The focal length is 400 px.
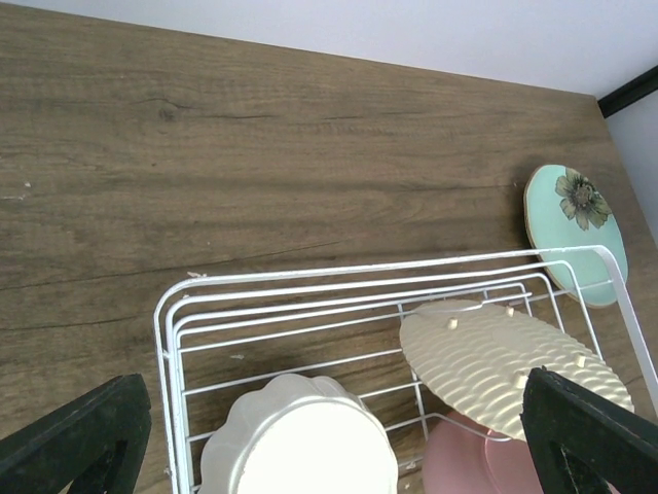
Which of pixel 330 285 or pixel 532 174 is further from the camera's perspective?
pixel 532 174

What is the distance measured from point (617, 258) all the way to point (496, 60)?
0.32 metres

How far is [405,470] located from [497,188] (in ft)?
1.15

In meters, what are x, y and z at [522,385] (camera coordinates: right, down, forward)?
(0.130, 0.092, 0.274)

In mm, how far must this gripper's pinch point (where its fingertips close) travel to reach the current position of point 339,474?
197

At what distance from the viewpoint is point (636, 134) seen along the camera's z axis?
0.72 m

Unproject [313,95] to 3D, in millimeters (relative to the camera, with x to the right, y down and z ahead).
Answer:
(-21, -165, 427)

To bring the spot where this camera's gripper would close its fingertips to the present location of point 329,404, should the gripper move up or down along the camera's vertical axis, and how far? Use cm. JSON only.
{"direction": "down", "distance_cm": 6.8}

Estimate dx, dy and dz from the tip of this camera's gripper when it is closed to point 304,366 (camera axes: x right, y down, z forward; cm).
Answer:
(-2.4, 6.1, 23.7)

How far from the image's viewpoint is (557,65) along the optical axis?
594 mm

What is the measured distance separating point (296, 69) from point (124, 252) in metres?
0.26

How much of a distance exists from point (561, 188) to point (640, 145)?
292 millimetres

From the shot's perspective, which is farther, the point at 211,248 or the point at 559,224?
the point at 559,224

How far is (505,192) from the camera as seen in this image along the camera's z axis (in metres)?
0.52

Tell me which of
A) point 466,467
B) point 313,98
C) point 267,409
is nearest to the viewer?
point 267,409

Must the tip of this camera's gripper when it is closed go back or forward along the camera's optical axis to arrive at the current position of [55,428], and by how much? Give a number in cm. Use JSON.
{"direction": "back", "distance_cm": 2.9}

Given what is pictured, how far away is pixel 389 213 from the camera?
425 millimetres

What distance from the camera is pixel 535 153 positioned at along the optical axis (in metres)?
0.58

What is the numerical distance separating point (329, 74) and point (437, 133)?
151 mm

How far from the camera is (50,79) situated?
312mm

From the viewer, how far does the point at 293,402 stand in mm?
263

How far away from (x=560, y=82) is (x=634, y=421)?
28.72 inches

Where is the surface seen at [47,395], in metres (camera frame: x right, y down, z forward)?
(-0.182, 0.093, 0.254)

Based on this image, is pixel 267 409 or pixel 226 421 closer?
pixel 267 409

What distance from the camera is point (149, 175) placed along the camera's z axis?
1.066 feet

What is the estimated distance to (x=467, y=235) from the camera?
46.7 cm

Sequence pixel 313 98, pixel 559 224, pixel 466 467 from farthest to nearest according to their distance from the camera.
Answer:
pixel 559 224 > pixel 313 98 > pixel 466 467
